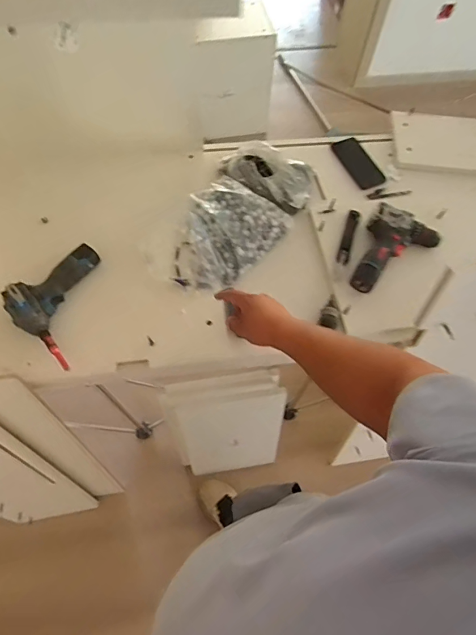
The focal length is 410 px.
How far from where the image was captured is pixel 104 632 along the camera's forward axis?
1.415 metres

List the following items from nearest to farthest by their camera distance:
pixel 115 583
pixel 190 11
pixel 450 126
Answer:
pixel 450 126 < pixel 115 583 < pixel 190 11

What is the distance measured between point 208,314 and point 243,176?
13.97 inches

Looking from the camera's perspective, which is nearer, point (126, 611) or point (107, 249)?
point (107, 249)

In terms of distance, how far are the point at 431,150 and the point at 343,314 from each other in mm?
706

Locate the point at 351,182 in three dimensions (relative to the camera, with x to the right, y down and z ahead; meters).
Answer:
(0.289, -0.342, 1.047)

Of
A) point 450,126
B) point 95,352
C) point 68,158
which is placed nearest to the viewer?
point 95,352

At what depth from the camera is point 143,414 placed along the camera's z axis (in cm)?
148.6

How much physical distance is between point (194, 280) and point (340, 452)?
3.219 feet

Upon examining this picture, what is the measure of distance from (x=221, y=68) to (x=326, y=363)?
1.756 m

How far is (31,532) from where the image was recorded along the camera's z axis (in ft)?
4.557

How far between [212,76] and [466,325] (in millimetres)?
1519

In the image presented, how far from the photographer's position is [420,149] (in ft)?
4.022

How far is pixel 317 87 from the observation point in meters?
2.319

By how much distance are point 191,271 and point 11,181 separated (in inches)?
17.22

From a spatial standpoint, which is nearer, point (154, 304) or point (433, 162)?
point (154, 304)

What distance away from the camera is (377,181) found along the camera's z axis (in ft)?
3.497

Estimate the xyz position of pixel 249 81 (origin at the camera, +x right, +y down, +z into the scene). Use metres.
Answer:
(0.052, -1.111, 1.940)

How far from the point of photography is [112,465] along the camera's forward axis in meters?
1.432

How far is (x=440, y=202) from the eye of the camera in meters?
1.161

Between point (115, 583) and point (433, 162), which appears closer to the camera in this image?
point (433, 162)

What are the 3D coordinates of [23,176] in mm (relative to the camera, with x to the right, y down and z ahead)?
(-461, -304, 886)

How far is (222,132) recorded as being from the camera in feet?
6.947
